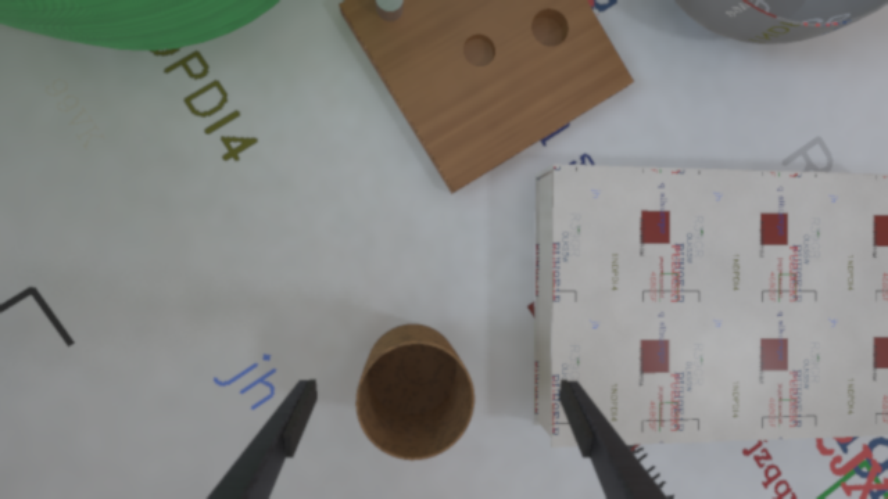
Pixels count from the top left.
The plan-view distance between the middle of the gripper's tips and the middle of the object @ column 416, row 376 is 0.013 m.
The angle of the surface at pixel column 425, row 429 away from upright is 1 degree.
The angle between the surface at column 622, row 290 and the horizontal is 0 degrees.
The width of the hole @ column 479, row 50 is 0.016 m.
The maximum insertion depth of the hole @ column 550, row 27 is 0.008 m.
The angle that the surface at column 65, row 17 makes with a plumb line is 11 degrees.
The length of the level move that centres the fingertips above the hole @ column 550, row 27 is 0.164 m.
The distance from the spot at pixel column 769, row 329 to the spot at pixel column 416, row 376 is 0.165 m.
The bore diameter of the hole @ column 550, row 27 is 0.018 m.
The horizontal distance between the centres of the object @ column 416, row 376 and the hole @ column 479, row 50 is 0.155 m.
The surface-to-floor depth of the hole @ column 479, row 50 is 0.005 m.
